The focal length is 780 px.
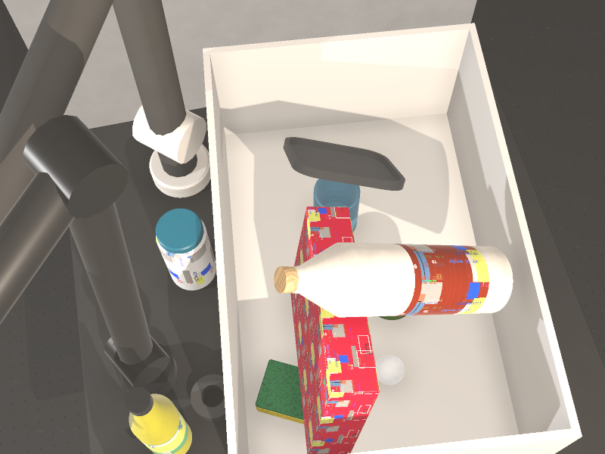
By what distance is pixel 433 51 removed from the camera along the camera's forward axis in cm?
117.3

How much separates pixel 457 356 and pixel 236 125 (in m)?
0.52

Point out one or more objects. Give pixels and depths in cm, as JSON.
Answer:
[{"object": "jar", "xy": [186, 248], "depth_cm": 106.5}, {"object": "tray", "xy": [342, 163], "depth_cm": 120.3}, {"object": "bottle", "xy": [401, 279], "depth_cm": 90.3}, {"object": "ball", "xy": [389, 369], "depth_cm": 109.3}]

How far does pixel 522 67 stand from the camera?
7.185 ft

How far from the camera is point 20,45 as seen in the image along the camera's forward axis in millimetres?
2250

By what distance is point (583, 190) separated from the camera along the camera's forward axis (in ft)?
6.62

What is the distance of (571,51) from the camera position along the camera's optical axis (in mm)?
2212

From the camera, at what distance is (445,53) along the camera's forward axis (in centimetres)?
118.1

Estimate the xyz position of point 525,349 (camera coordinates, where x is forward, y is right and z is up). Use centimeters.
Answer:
(102.4, 29.4, -16.1)

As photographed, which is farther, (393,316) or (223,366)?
(393,316)

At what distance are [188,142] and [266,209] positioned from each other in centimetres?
17.8

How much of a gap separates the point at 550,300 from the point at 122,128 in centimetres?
75.6

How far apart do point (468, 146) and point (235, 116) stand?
37.8 centimetres

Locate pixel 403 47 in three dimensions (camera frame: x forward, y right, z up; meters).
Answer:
(1.157, 0.150, 0.268)

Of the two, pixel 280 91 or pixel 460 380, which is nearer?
pixel 460 380

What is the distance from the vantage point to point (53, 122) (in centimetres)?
65.1

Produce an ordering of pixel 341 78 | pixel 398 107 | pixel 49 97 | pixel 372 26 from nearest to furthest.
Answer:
pixel 49 97 → pixel 341 78 → pixel 398 107 → pixel 372 26

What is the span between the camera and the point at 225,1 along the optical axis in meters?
1.26
